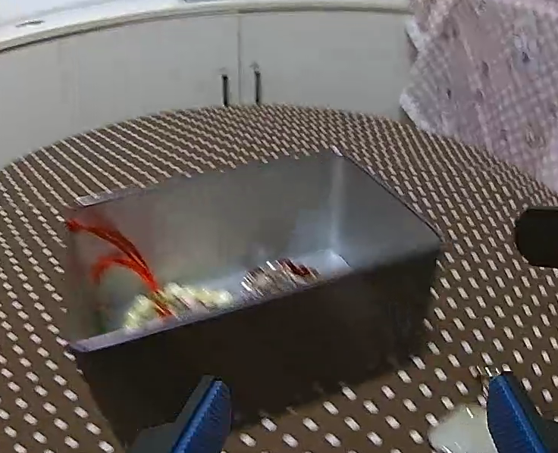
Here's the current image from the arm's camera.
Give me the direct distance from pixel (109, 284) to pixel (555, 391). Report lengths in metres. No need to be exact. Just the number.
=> 0.22
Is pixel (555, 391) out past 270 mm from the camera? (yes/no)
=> No
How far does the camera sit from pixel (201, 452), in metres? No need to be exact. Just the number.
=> 0.09
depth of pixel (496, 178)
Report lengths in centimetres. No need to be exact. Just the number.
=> 36
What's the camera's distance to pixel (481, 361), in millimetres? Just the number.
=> 201
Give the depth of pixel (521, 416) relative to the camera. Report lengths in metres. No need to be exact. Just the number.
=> 0.08
